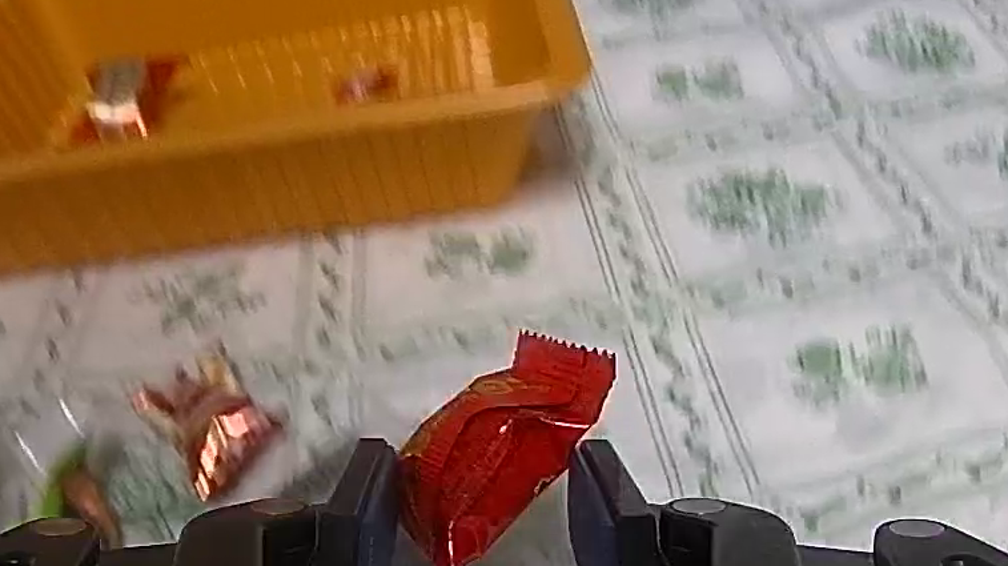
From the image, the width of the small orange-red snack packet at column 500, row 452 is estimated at 2.0 cm.
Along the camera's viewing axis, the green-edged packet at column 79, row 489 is 24.5 cm out.
